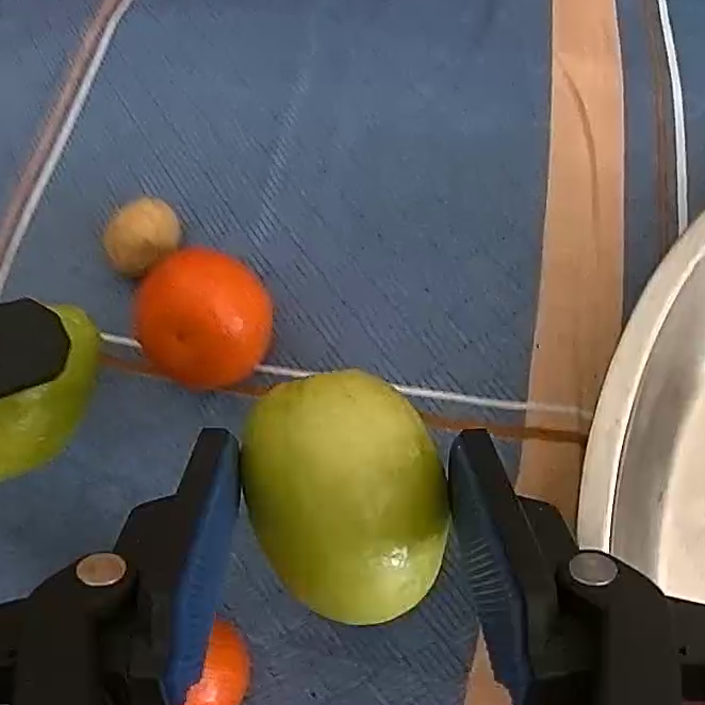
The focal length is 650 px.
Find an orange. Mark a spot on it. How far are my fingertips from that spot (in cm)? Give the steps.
Where the fingertips would meet: at (343, 458), depth ≈ 12.9 cm
Orange: at (201, 309), depth ≈ 16.8 cm
Ahead = object depth - fingertip depth = 16.8 - 12.9 = 3.9 cm
Right of the fingertips ≈ -3.7 cm
Down from the fingertips ≈ -2.8 cm
Straight-line distance = sqrt(ahead^2 + right^2 + down^2) = sqrt(3.9^2 + (-3.7)^2 + (-2.8)^2) = 6.1 cm
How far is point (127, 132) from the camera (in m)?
0.241
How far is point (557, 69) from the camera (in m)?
0.212
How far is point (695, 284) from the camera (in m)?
0.149
